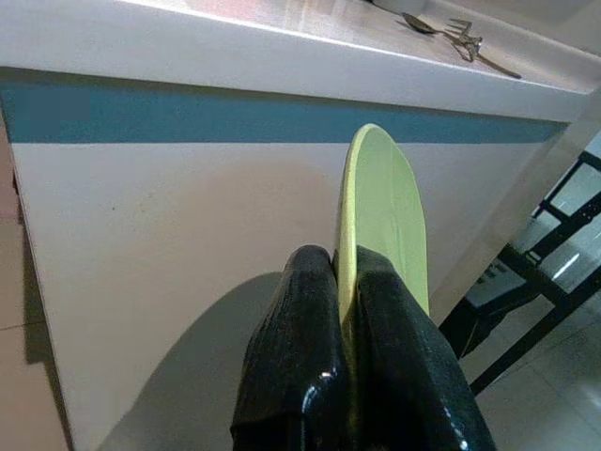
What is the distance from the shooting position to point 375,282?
0.243 feet

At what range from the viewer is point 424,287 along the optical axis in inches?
9.94

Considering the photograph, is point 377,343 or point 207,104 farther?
point 207,104

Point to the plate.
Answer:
[380,216]

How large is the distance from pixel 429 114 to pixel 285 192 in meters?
0.147

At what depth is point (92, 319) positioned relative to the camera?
314mm

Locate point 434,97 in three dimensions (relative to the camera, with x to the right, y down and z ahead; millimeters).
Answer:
(107, -105, 309)

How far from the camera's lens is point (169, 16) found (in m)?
0.177

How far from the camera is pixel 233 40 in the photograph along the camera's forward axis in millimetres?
197

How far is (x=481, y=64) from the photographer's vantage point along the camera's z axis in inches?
14.70

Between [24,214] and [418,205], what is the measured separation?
23.8 cm

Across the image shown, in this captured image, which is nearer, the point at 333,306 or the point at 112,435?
the point at 333,306

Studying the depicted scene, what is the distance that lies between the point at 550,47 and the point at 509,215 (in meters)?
0.242

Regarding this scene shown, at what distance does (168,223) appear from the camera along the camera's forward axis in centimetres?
28.1

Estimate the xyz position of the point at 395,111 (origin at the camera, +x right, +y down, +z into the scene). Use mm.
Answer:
(76, -95, 313)

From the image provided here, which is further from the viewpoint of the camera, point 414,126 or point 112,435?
point 112,435

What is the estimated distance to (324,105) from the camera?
273mm

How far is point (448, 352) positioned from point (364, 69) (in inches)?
8.94
